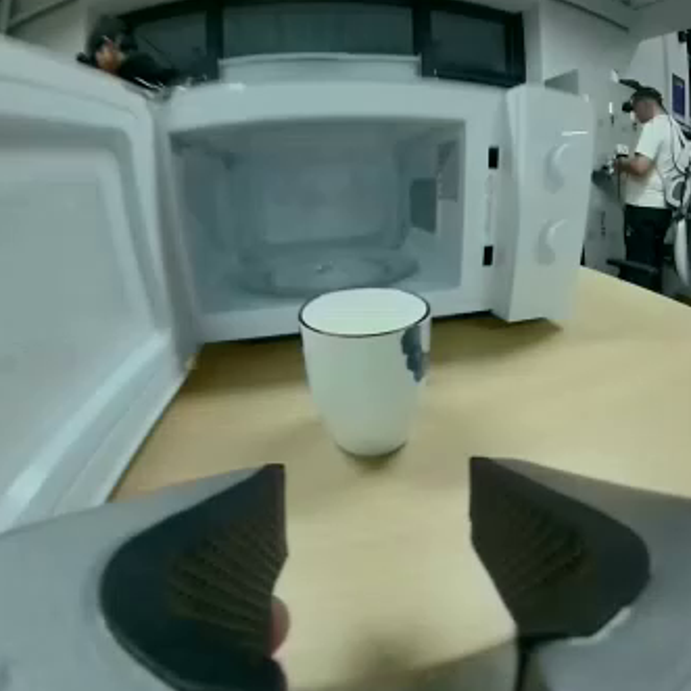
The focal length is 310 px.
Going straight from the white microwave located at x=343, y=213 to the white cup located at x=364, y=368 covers 43.4 cm.
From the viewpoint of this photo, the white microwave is 55.6 cm away.
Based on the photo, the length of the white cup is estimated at 11.9 cm.
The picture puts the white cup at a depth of 18.4 cm.
